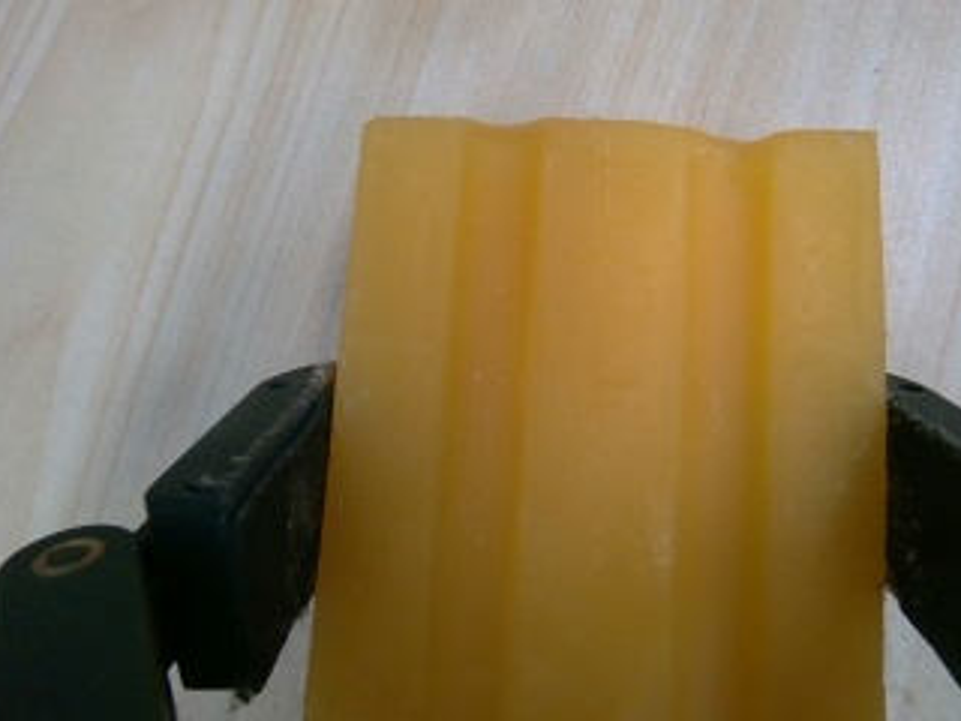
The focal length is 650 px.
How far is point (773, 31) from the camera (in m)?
0.121
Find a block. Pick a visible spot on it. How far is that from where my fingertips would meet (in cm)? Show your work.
Where the fingertips would meet: pixel (581, 404), depth ≈ 11.4 cm
Block: pixel (611, 437), depth ≈ 7.2 cm
Forward = object depth − fingertip depth = 7.2 − 11.4 = -4.2 cm
Right of the fingertips ≈ 0.0 cm
Down from the fingertips ≈ 0.1 cm
Straight-line distance = √(forward² + right² + down²) = √((-4.2)² + 0.0² + 0.1²) = 4.2 cm
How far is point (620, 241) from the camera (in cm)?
7.4
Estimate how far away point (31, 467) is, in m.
0.118
